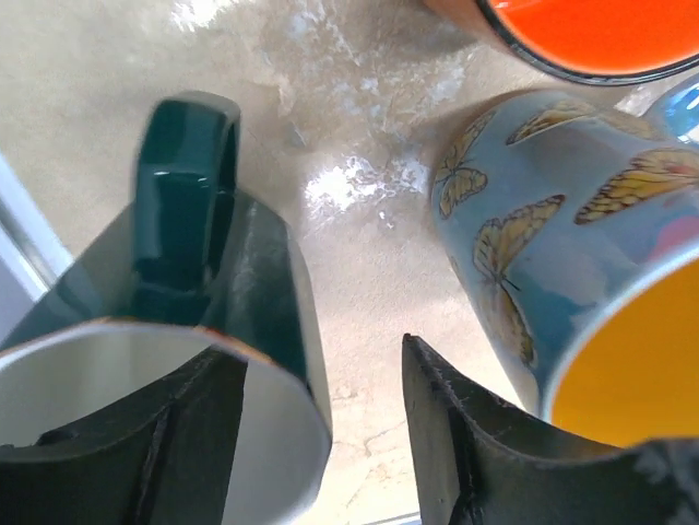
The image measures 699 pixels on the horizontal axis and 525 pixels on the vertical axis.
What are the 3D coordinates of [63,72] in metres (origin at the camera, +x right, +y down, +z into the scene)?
(-0.102, -0.068, 0.167)

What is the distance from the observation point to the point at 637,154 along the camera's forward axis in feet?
0.39

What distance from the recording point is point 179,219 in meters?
0.10

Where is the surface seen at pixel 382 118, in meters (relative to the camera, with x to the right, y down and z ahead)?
(0.013, -0.057, 0.186)

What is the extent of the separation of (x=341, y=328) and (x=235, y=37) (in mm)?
140

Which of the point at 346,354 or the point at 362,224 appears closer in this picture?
the point at 362,224

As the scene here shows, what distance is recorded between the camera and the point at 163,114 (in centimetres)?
9.5

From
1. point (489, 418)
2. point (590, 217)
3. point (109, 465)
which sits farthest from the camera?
point (590, 217)

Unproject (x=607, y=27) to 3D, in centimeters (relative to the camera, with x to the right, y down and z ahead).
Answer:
(5.5, -5.0, 9.9)

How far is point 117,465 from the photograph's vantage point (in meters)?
0.06

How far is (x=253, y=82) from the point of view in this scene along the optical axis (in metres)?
0.17

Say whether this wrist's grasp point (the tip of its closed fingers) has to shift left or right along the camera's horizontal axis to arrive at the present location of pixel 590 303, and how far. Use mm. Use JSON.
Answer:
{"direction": "right", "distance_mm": 60}

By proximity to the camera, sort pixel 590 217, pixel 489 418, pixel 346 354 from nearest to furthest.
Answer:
pixel 489 418
pixel 590 217
pixel 346 354

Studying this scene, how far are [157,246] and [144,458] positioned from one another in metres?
0.04

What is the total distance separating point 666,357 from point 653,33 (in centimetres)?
10.6

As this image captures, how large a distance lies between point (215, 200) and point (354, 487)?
0.891 feet

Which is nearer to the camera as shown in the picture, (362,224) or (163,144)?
(163,144)

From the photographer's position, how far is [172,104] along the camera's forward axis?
0.317 feet

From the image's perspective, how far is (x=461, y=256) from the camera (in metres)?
0.16

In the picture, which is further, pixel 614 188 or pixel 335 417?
pixel 335 417

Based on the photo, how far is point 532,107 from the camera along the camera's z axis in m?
0.17

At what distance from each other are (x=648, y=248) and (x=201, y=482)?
0.348 feet

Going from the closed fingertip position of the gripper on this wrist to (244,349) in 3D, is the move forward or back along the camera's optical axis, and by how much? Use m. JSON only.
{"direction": "back", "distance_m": 0.049}

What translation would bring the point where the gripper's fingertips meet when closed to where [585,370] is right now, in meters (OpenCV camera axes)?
(0.089, 0.011, 0.012)

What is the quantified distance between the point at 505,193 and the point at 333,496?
0.26m

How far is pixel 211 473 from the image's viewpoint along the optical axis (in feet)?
0.35

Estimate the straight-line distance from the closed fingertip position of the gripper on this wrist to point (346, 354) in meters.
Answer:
0.10
